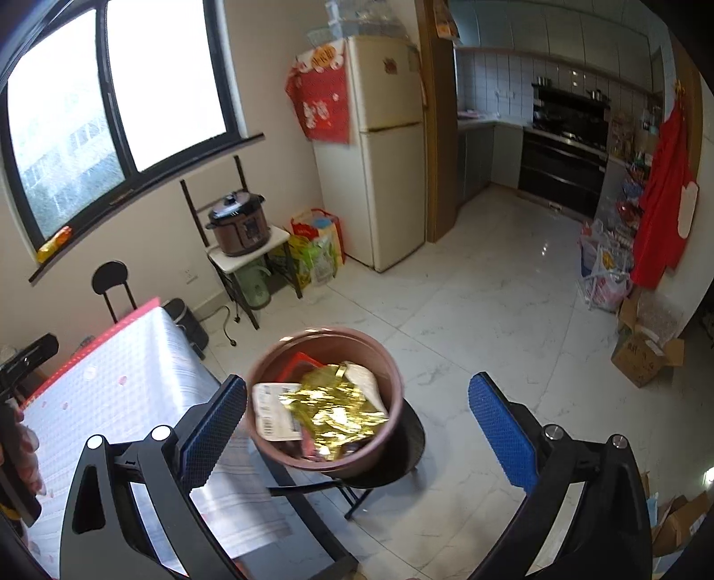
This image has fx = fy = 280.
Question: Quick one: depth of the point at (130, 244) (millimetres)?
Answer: Around 1078 millimetres.

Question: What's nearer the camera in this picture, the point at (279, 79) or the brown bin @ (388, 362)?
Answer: Going with the brown bin @ (388, 362).

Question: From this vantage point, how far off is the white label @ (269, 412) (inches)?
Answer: Somewhere near 15.5 inches.

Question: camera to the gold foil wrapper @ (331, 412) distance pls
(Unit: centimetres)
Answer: That's 39.2 centimetres.

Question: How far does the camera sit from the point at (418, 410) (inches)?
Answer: Maybe 41.2 inches.

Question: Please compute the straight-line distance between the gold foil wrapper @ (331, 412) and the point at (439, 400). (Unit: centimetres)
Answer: They're about 82.0 centimetres apart.

